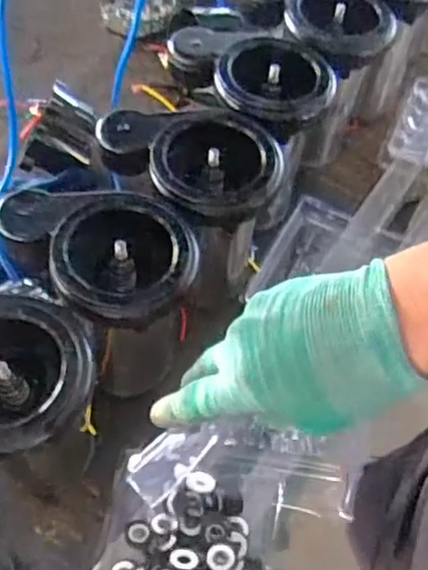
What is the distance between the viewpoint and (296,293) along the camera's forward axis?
35.9 cm

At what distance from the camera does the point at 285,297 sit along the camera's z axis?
359mm

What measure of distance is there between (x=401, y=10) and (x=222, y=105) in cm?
26.4

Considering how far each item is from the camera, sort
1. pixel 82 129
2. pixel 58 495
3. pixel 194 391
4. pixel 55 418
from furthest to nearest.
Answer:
pixel 82 129
pixel 58 495
pixel 55 418
pixel 194 391

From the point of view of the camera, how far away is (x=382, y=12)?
72.7 centimetres

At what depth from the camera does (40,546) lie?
559 millimetres

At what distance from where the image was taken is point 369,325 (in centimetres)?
32.5

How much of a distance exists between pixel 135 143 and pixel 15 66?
41.4cm

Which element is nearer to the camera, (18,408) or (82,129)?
(18,408)

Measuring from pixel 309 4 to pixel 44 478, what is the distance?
1.817 ft

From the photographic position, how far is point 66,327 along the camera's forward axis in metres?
0.488

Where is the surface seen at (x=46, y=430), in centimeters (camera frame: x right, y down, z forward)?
(-11.8, 10.3, 44.7)

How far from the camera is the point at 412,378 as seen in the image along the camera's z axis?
12.78 inches

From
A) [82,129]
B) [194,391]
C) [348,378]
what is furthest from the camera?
[82,129]

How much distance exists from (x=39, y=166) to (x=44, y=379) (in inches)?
13.94

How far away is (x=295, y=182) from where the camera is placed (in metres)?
0.781

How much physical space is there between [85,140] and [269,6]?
0.243m

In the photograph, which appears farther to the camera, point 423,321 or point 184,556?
point 184,556

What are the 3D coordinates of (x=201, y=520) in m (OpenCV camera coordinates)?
(-0.010, 0.196, 0.524)

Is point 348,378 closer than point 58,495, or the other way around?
point 348,378

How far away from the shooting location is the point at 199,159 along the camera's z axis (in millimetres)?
591

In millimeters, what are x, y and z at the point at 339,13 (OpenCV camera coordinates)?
(128, -276, 698)

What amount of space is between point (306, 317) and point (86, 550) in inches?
13.83
